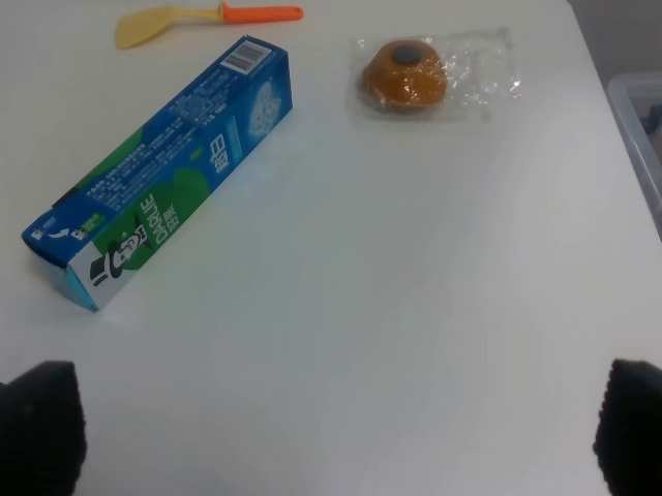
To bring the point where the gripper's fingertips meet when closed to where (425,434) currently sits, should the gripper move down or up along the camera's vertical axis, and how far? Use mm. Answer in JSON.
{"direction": "down", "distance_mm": 80}

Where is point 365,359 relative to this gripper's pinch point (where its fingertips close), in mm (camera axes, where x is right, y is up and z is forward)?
(18, -41, 281)

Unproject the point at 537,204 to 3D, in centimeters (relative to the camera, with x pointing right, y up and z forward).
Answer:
(15.5, 3.4, 48.0)

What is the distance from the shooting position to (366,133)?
20.73 inches

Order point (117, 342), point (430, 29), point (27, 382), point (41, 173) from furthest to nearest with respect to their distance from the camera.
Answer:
point (430, 29), point (41, 173), point (117, 342), point (27, 382)

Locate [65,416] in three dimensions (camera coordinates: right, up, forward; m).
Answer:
(-0.047, -0.029, 0.111)

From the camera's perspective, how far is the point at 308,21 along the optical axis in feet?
2.039

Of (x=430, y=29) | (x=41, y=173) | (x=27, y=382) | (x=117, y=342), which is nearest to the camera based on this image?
(x=27, y=382)

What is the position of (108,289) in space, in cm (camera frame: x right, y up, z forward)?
(-14.9, -2.7, 42.0)

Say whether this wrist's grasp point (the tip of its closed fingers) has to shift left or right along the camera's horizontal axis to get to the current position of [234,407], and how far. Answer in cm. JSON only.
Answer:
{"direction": "left", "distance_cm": 6.2}

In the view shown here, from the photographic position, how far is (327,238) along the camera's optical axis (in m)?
0.460

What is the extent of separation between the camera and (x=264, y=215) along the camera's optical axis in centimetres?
47.3

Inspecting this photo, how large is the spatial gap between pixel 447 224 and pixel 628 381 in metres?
0.360

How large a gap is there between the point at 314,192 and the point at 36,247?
199 millimetres

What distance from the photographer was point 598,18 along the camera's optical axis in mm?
664

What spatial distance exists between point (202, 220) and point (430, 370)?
20.0cm

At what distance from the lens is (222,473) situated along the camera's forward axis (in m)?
0.359

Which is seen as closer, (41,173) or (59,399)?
(59,399)

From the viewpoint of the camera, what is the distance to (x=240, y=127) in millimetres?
481

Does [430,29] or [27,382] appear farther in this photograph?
[430,29]

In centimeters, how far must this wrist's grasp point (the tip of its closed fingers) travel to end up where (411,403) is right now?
27.5

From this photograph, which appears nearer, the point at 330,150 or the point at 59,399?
the point at 59,399

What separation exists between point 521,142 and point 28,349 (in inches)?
15.69

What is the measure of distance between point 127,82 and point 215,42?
0.092 metres

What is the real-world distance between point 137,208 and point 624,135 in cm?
39.5

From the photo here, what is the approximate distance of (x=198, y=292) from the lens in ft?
1.416

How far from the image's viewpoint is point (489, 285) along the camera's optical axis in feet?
1.428
